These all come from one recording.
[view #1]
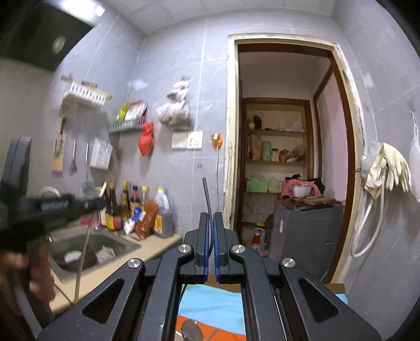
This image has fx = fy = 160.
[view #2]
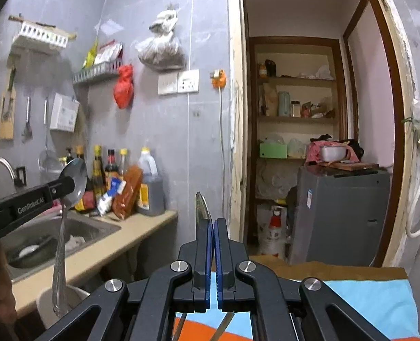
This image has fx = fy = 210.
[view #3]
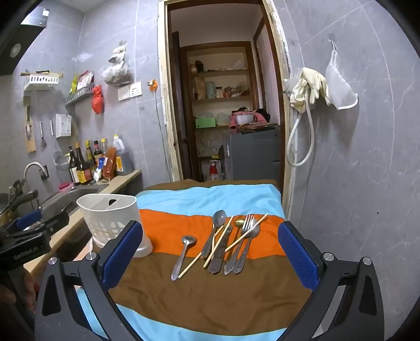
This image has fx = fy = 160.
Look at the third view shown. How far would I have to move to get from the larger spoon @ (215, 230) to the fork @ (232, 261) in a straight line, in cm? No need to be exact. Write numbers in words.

Eleven centimetres

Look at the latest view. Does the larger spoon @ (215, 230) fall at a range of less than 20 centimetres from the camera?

No

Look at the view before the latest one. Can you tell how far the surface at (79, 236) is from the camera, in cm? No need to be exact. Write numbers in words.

Sixty-six centimetres

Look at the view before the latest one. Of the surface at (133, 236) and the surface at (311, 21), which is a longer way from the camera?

The surface at (311, 21)

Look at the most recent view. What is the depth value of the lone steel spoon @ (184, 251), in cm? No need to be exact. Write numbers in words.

Thirty-one centimetres

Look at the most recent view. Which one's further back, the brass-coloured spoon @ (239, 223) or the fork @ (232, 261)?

The brass-coloured spoon

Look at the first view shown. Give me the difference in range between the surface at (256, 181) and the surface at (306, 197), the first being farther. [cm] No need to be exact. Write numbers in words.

Sixty-seven centimetres

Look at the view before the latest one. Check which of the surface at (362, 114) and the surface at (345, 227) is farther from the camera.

The surface at (362, 114)

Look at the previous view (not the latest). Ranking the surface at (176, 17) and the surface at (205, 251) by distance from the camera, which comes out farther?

The surface at (176, 17)

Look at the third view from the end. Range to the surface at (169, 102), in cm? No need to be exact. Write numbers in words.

Eighty-six centimetres

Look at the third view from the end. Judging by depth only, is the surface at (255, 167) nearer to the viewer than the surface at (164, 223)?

No

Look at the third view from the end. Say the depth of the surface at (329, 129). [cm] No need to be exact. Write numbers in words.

One hundred twenty-four centimetres

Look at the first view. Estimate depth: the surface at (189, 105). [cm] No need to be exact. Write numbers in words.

Eighty-two centimetres

